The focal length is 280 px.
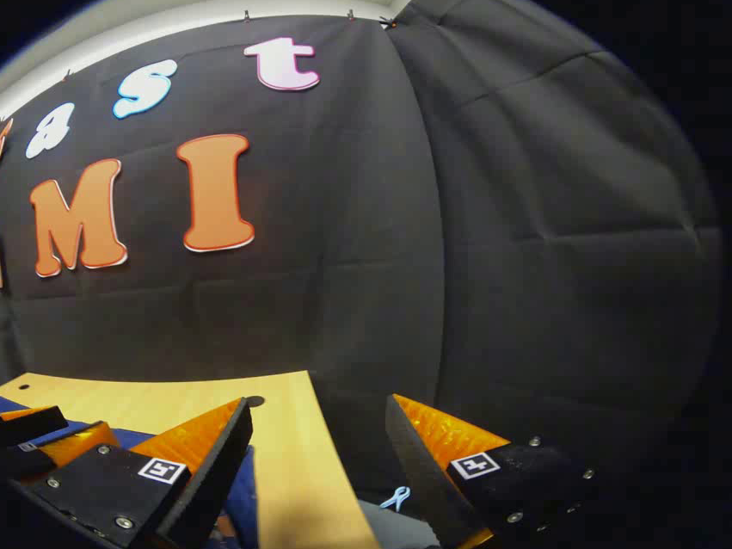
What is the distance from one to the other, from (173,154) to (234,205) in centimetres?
20.8

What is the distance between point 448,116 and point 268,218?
1.582ft

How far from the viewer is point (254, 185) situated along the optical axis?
1.696 feet

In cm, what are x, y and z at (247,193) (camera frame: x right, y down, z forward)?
(-24.1, -19.6, 51.4)

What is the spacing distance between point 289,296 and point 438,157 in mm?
471

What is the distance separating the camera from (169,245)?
461 mm

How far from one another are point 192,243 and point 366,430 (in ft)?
2.09

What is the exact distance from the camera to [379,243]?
1.858ft

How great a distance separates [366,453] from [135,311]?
2.294ft

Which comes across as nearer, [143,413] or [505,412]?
[143,413]

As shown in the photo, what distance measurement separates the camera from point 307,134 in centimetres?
54.7

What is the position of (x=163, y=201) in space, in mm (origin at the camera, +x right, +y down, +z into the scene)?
(-416, -181, 444)

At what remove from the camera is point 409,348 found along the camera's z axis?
1.822ft

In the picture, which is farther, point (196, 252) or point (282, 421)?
point (196, 252)

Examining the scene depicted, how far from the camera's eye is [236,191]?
502 mm

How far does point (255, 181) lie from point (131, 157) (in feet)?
1.05

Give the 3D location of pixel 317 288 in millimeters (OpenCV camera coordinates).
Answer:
(-106, 36, 600)

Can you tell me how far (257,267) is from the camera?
0.54 meters

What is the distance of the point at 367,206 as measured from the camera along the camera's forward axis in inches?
22.34

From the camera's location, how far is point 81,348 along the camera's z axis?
1.246 ft
